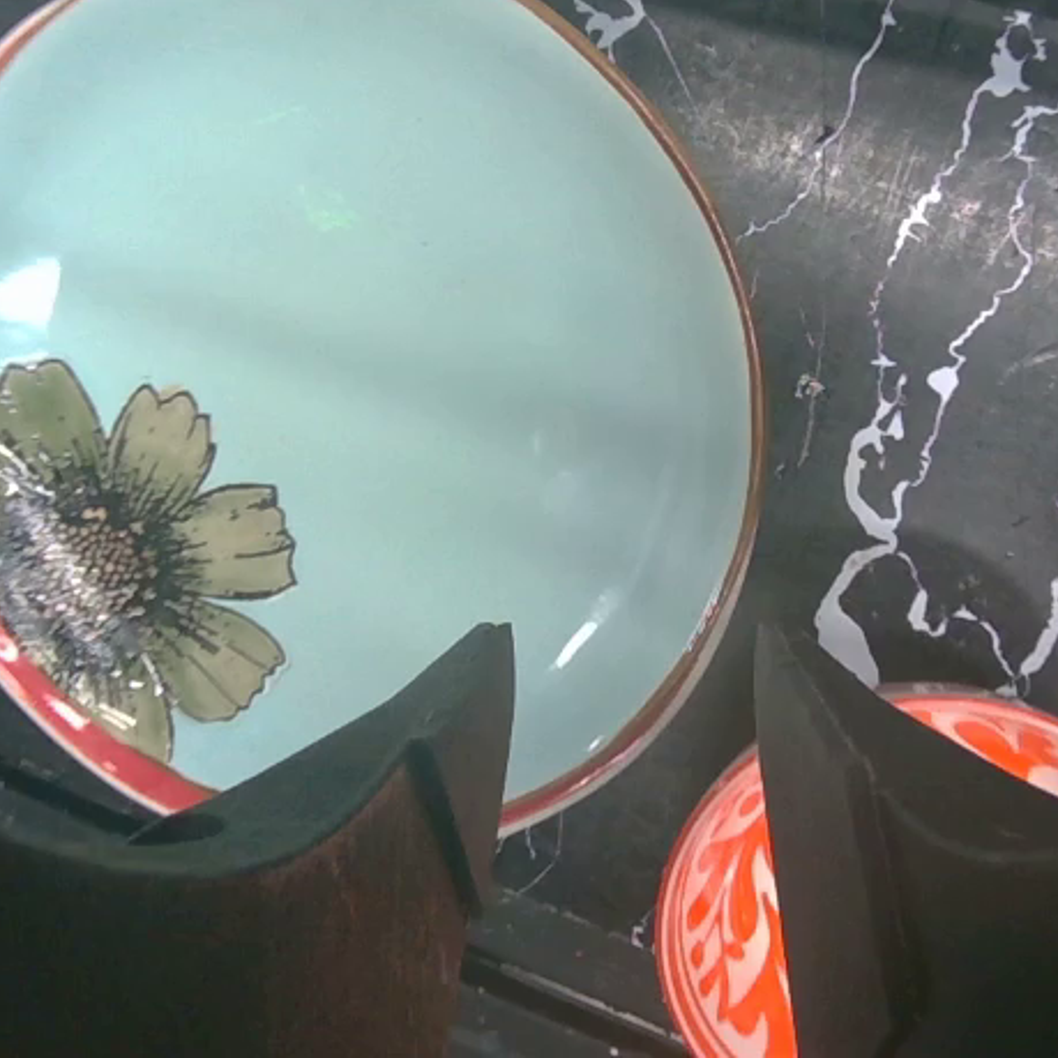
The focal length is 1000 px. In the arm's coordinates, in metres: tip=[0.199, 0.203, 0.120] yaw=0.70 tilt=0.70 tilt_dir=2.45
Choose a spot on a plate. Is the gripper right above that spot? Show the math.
Plate: pixel (323, 372)
Spot straight below the gripper: (658, 528)
Gap right in the picture: about -0.080 m
Gap up in the picture: about 0.034 m
Picture right, in the arm's axes = (cos(yaw), sin(yaw)) = (cos(0.70), sin(0.70)) = (0.765, 0.644)
Picture up, in the arm's axes = (-sin(yaw), cos(yaw)) = (-0.644, 0.765)
Move = gap right * picture right + gap up * picture up = -0.080 * (0.765, 0.644) + 0.034 * (-0.644, 0.765) = (-0.083, -0.026) m
New position = tip + move = (0.199, 0.203) + (-0.083, -0.026) = (0.116, 0.177) m
Distance to move = sqrt((-0.083)^2 + (-0.026)^2) = 0.087 m
Lined up (within 0.02 m)? 0.087 >= 0.02, so no
